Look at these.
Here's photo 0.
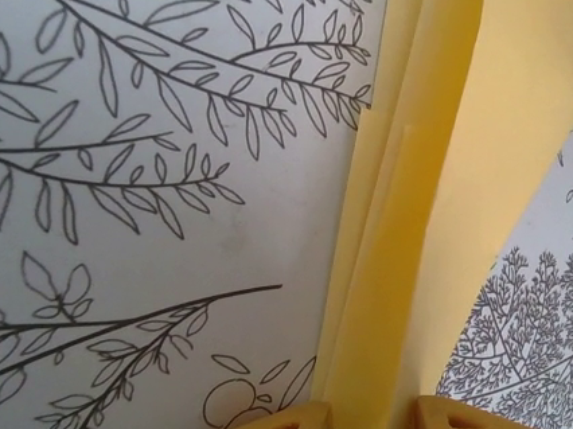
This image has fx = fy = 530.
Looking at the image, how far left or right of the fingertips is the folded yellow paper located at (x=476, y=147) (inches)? Right 0.7 in
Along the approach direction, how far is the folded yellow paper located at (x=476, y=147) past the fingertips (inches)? 0.9 in
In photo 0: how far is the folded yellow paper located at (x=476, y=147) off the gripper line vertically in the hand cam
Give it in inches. Up 1.7 in
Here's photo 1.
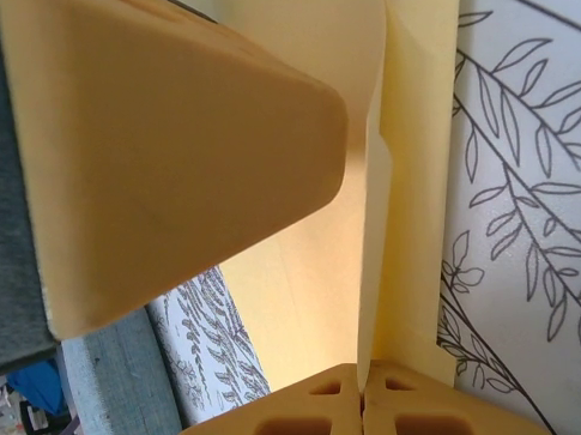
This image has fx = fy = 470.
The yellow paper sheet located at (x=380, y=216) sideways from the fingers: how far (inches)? Right 0.1 in
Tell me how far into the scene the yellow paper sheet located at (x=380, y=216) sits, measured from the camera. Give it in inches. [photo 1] 3.1 in
